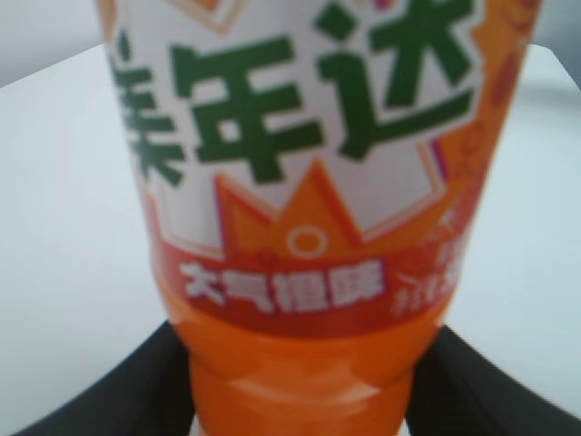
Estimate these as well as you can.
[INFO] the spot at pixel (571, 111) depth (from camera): 13 inches
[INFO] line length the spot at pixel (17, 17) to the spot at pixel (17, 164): 9 inches
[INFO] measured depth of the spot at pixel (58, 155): 11 inches
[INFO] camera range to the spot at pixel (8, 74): 17 inches
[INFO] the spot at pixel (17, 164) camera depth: 11 inches
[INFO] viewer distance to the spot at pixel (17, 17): 16 inches
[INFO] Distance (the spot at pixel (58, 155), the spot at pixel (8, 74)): 8 inches
